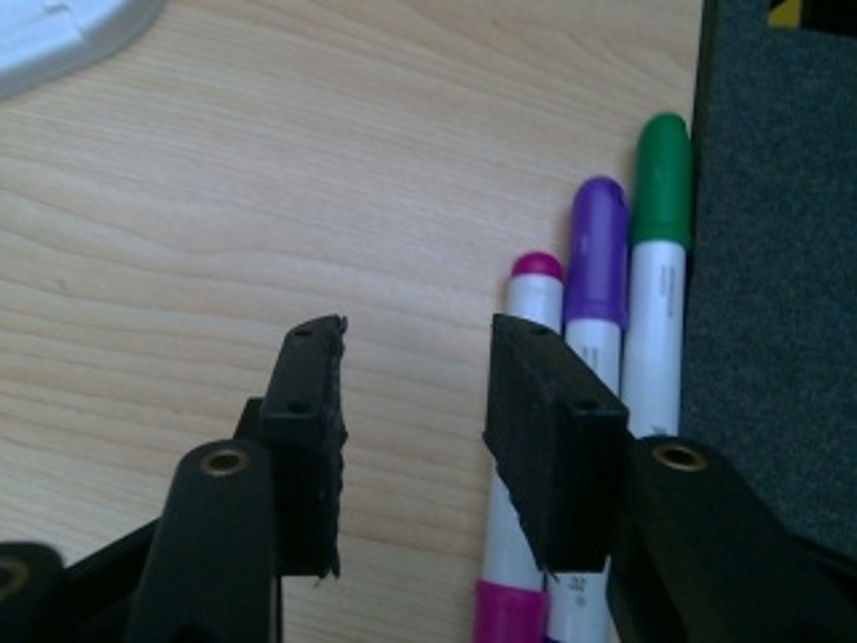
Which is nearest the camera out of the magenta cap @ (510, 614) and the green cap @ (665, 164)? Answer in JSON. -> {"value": "magenta cap"}
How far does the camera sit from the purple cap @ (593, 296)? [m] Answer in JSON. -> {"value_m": 0.16}
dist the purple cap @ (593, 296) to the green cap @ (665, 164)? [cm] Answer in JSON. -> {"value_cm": 5}
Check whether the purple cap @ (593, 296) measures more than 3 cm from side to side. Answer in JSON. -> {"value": false}
